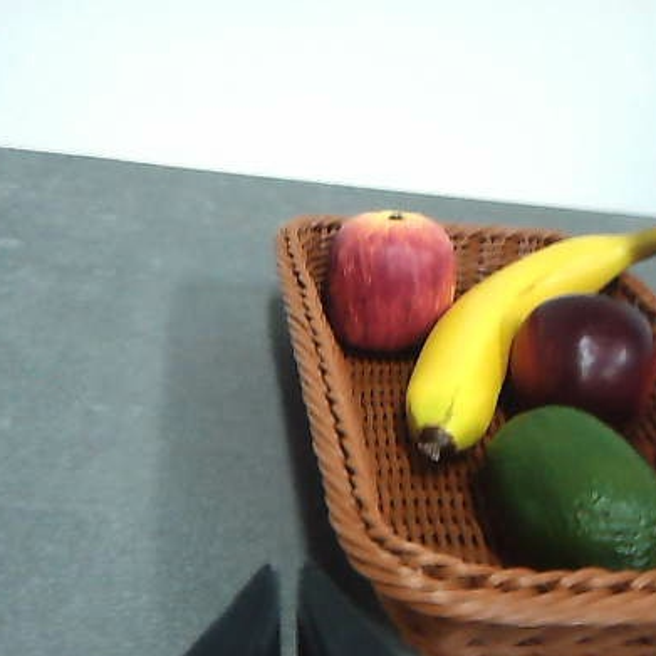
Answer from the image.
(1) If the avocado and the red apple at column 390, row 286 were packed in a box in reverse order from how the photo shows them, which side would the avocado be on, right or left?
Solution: Left.
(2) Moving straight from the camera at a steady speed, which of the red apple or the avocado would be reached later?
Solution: The red apple.
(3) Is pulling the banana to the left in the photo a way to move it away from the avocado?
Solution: Yes.
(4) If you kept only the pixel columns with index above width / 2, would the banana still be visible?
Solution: Yes.
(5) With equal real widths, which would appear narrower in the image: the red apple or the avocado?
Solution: The red apple.
